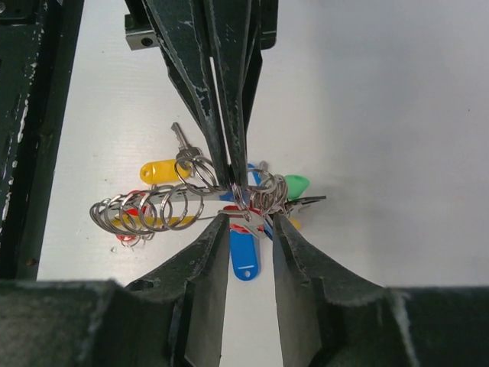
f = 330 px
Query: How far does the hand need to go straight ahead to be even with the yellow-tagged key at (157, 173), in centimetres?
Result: 12.6 centimetres.
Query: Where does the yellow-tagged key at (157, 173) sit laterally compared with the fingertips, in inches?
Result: Left: 3.6 inches.
